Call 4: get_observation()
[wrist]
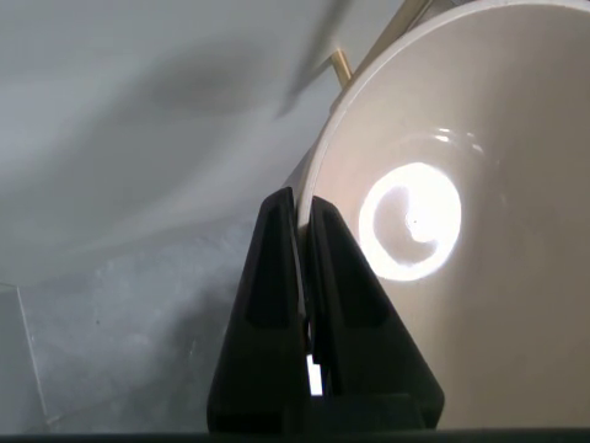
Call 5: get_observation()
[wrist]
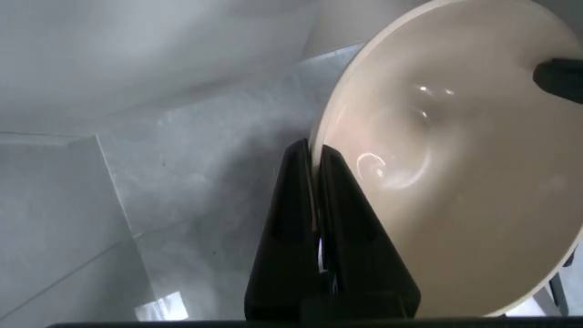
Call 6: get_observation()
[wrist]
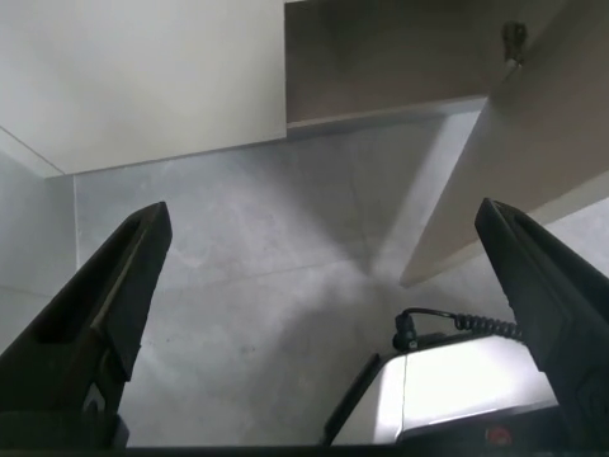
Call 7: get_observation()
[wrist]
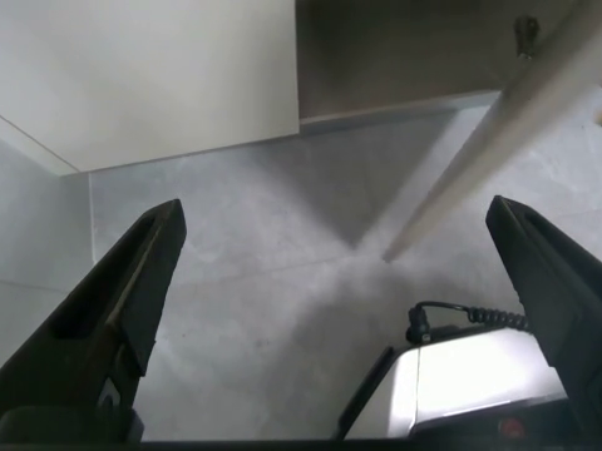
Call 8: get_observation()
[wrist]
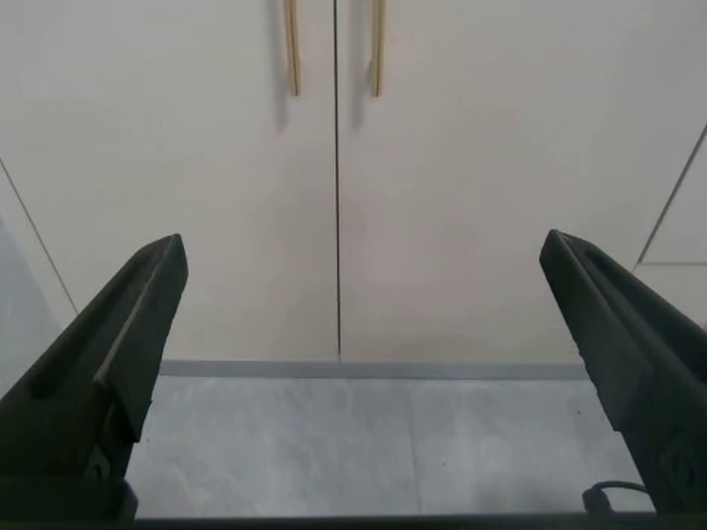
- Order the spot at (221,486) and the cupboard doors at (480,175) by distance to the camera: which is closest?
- the cupboard doors at (480,175)
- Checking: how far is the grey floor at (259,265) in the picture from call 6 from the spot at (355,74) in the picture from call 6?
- 426 millimetres
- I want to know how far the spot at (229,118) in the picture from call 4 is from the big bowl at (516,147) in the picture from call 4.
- 184 millimetres
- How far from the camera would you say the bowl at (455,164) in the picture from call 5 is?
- 175 millimetres
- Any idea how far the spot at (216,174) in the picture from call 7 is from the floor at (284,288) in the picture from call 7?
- 283 millimetres
